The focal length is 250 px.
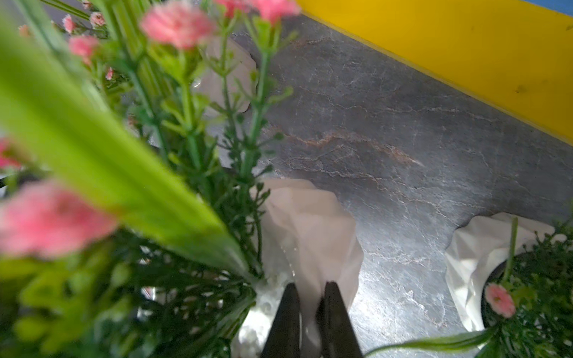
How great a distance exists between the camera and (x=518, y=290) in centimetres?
10.4

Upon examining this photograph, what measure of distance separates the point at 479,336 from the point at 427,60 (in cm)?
19.9

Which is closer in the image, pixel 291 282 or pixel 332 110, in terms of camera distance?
pixel 291 282

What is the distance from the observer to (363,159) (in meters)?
0.249

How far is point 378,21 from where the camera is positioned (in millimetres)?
230

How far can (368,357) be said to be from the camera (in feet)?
0.817

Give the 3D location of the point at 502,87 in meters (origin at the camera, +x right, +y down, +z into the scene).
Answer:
(0.180, -0.071, 0.186)

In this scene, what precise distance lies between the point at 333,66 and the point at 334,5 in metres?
0.060

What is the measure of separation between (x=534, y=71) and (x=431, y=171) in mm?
106

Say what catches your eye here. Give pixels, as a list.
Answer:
- pink plant (310, 227)

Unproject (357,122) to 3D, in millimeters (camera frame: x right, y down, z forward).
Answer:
(76, -56, 250)

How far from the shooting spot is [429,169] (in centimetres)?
22.1

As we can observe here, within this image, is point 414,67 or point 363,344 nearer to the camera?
point 414,67

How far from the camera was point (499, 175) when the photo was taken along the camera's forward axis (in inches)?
7.75

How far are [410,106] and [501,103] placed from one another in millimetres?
70

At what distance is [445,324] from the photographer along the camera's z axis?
0.219 m

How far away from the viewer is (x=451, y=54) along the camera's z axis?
202mm
